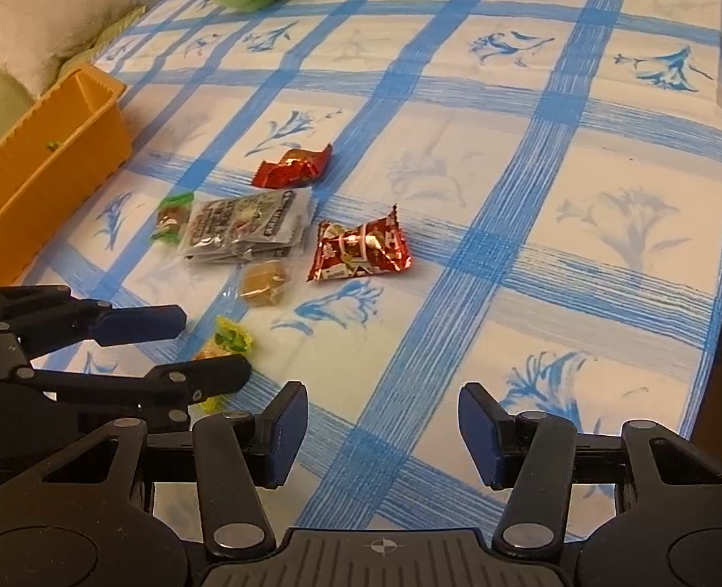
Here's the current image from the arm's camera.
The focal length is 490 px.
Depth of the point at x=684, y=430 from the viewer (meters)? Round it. 0.15 m or so.
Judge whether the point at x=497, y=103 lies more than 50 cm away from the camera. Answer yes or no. No.
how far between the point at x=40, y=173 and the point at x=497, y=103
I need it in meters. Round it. Approximately 0.35 m.
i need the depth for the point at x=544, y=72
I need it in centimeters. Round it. The depth is 28 cm.
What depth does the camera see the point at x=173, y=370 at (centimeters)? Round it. About 20 cm from the camera.
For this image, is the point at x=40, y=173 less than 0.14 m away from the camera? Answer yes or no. No.
